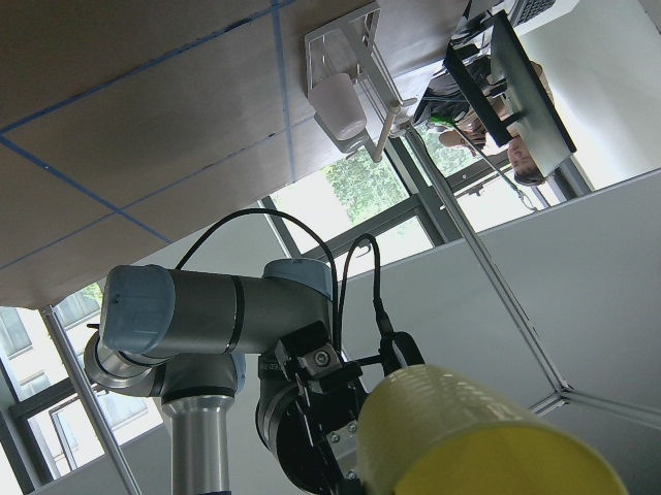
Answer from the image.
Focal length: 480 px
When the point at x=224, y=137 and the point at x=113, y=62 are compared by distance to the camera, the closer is the point at x=113, y=62.
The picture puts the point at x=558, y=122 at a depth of 93.4 centimeters.
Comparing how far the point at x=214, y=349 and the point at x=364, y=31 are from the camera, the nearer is the point at x=214, y=349.
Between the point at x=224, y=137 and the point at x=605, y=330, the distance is 215.9 centimeters.
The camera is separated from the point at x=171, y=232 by 129.0 centimeters.
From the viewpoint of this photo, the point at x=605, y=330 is 232.1 centimeters away.
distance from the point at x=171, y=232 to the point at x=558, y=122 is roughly 96.0 centimeters
